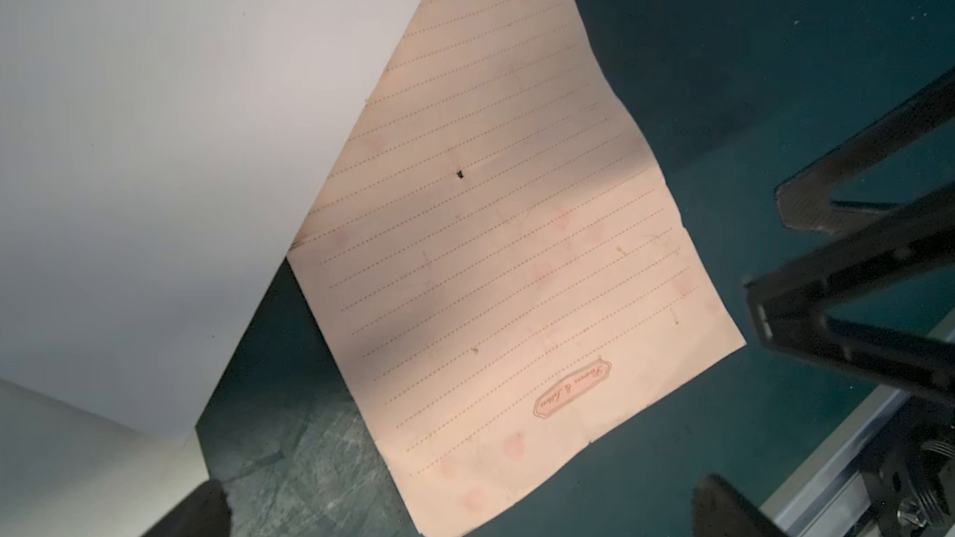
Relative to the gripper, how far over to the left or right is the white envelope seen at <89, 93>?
left 105mm
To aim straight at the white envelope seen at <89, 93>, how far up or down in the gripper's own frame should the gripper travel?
up 58mm
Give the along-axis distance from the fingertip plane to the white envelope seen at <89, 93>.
71mm
